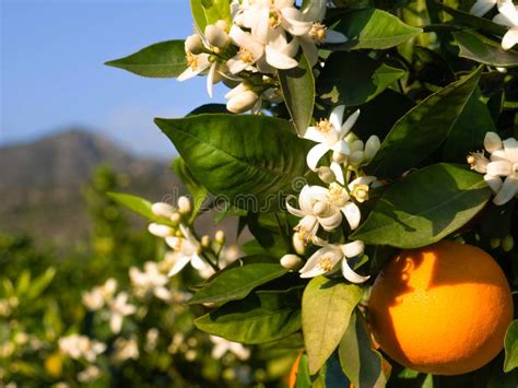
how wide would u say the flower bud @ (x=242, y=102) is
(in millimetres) 10
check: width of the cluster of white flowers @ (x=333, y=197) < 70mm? Yep
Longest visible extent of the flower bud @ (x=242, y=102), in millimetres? 18
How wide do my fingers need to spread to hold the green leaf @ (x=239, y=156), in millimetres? 45
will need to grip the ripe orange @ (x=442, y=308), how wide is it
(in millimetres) 78
